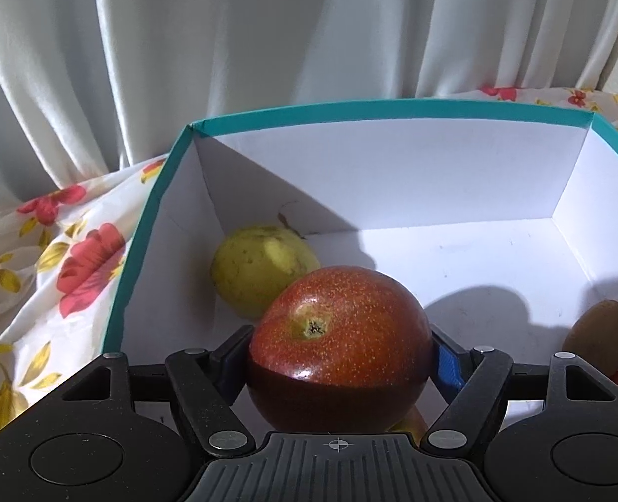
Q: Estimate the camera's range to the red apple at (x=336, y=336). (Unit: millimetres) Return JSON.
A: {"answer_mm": 104}
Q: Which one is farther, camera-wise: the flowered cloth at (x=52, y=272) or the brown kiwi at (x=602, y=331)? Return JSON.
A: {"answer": "flowered cloth"}
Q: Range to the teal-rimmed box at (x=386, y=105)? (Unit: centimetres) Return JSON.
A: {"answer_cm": 21}
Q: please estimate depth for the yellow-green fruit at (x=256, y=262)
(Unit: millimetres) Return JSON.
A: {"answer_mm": 206}
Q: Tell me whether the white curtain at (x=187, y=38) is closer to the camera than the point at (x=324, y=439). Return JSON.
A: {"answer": false}
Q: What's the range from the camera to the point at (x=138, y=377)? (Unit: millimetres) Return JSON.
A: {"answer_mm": 87}
